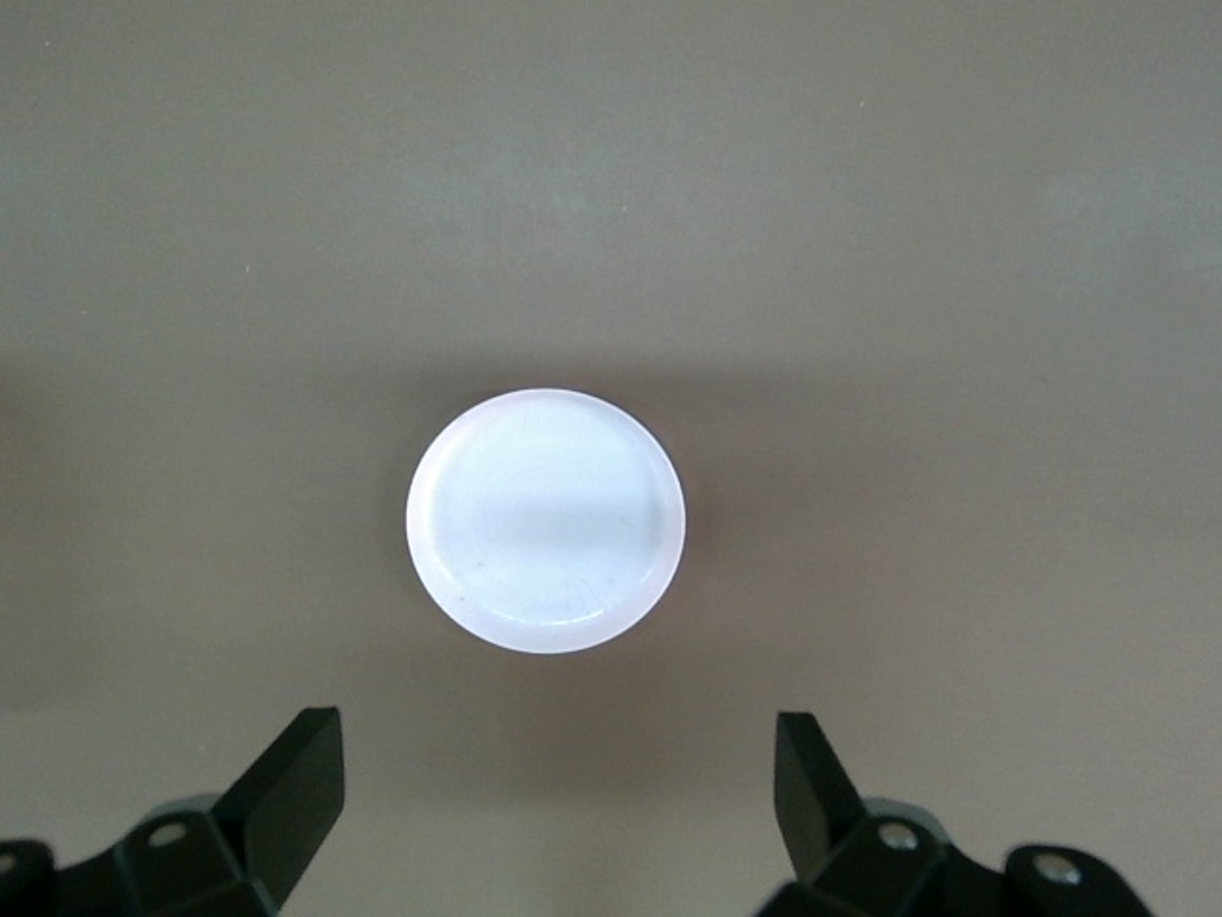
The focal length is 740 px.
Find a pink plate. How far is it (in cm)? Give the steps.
Pixel: (547, 520)
Edges: (405, 521), (684, 521)
Size in pixels = 684 - 405 = 279 px
Physical size ~ 18.5 cm
Distance = focal length * physical size / size in pixels = 740 * 18.5 / 279 = 49.1 cm
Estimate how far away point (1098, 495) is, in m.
0.519
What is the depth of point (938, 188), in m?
0.468
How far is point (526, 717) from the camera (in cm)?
54.2
